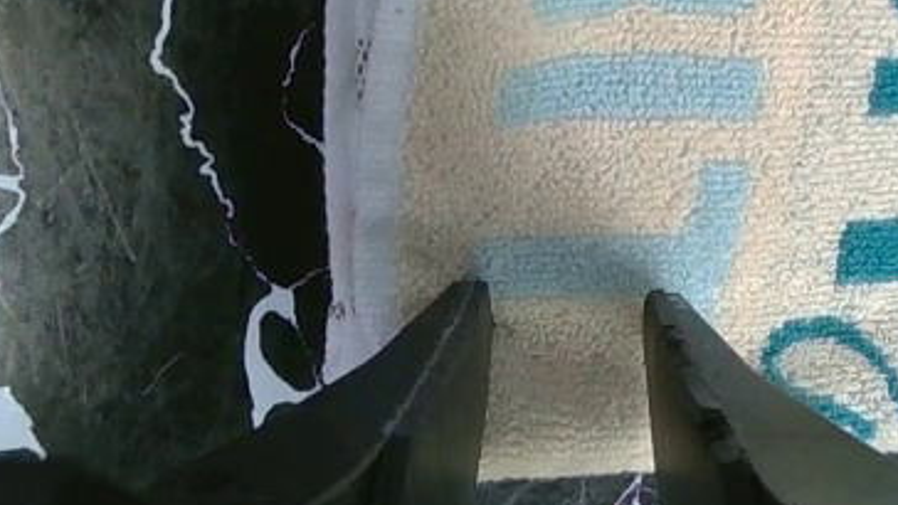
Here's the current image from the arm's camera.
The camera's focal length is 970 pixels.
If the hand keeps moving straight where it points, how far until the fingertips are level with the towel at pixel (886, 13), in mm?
35 millimeters
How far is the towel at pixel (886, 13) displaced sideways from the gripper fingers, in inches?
1.9 inches right
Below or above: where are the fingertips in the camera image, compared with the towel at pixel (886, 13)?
below
